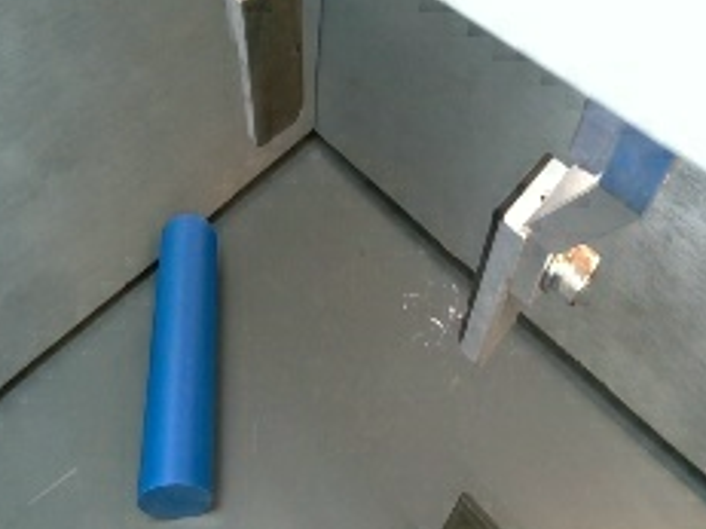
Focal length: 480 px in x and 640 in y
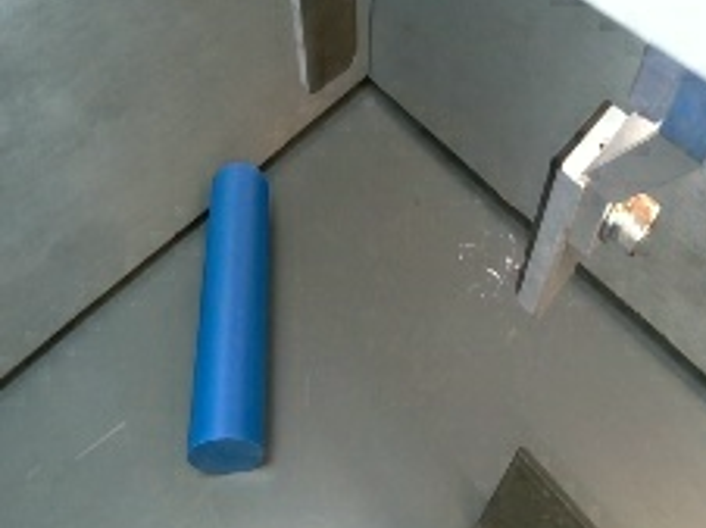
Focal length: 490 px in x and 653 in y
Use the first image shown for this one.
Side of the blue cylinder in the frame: left.
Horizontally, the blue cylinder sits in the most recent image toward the left.
